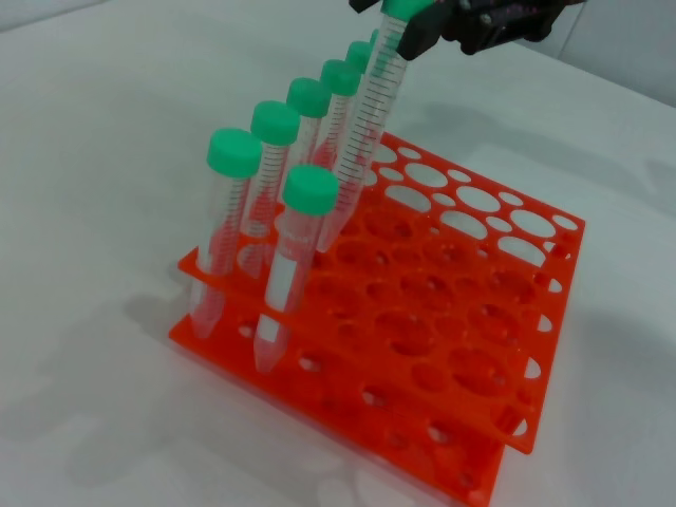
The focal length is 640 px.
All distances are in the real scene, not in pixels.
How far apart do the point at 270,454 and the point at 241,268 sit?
0.295 ft

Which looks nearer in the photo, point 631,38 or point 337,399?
point 337,399

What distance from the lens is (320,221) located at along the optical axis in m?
0.26

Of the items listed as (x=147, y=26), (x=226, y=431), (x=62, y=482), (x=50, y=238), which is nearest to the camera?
(x=62, y=482)

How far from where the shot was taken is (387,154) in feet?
1.46

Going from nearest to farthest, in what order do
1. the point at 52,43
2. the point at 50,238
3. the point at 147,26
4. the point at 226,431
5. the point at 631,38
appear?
the point at 226,431 < the point at 50,238 < the point at 52,43 < the point at 147,26 < the point at 631,38

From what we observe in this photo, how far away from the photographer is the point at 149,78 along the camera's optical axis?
20.62 inches

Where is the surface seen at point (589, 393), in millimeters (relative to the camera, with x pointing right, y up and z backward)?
(149, -79, -373)

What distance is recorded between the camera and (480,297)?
0.34 m

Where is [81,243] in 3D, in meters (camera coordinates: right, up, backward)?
(-0.138, 0.007, -0.358)

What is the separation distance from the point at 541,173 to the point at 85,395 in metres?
0.44

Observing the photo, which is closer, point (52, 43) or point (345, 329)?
point (345, 329)

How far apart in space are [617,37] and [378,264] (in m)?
0.66

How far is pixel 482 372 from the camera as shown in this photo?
30.2cm

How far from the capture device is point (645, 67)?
0.83m

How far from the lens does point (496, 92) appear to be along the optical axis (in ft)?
2.32

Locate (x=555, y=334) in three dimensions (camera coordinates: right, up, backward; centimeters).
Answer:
(10.9, -3.8, -31.6)

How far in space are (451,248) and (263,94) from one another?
0.26 m

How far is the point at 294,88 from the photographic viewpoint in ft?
1.01

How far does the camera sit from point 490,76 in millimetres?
741

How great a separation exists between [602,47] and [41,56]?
2.216 feet

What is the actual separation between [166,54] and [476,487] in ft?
1.45

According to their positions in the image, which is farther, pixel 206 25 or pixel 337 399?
pixel 206 25
